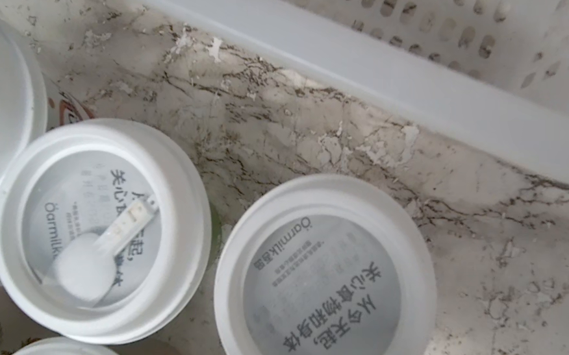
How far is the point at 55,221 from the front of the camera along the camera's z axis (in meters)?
0.147

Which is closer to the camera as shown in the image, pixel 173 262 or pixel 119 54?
pixel 173 262

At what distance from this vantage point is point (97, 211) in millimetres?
146

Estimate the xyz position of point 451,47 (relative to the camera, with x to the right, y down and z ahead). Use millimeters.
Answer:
(75, -53, 204)

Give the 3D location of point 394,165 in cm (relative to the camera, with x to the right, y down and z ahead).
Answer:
(5.1, -0.4, 20.4)

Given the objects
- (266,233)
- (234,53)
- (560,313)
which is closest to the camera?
(266,233)

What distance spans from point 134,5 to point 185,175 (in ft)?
0.412

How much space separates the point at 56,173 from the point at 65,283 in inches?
1.32

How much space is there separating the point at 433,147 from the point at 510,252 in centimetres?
5.6

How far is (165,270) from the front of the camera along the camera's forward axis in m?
0.132

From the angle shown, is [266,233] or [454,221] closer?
[266,233]

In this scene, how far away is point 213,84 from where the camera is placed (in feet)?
0.727

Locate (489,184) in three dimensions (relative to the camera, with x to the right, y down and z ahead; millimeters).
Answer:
(93, 4, 197)

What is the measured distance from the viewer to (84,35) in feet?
0.771

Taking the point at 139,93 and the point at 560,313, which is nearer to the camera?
the point at 560,313

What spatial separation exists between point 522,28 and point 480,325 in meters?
0.125

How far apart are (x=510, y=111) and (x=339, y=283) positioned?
2.55 inches

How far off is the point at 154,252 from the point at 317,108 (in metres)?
0.107

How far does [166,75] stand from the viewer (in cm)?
22.6

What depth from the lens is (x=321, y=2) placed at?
215 millimetres

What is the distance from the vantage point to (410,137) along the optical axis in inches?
8.04

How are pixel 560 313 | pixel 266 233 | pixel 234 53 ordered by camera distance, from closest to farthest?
pixel 266 233
pixel 560 313
pixel 234 53

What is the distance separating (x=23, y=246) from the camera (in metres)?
0.143
